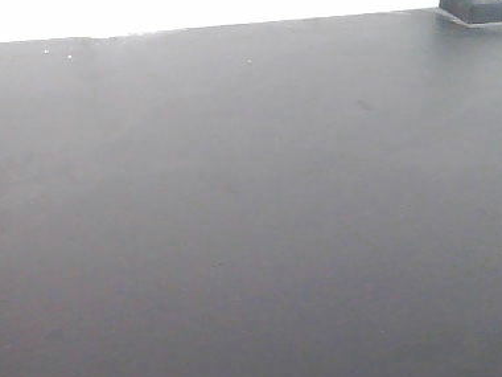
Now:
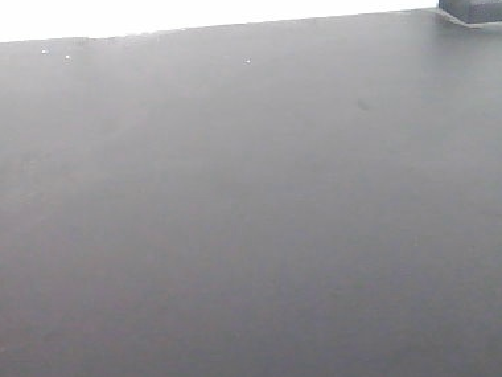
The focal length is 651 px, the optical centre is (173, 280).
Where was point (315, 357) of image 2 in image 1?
[315, 357]
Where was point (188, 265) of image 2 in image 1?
[189, 265]
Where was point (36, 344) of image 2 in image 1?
[38, 343]
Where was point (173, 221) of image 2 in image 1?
[175, 221]
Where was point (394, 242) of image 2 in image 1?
[394, 242]
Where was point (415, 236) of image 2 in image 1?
[415, 236]
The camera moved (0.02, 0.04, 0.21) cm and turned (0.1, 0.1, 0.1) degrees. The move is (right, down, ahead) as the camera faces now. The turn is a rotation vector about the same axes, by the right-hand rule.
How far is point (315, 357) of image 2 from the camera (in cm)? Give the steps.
Same point in image 1: (315, 357)
Lens distortion: small
With the camera's turn undone = (315, 357) rotated by (-0.1, -0.1, -0.1) degrees = (314, 358)
Parallax in x = 314 - 315 = -1 px, too small to triangulate
Depth by eye ≈ 32.8 cm
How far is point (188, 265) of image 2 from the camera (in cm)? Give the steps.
Same point in image 1: (189, 265)
Lens distortion: small
With the camera's turn undone = (189, 265) rotated by (-0.1, -0.1, -0.1) degrees = (188, 266)
Parallax in y = 266 - 265 = 1 px, too small to triangulate
Depth by eye ≈ 40.4 cm
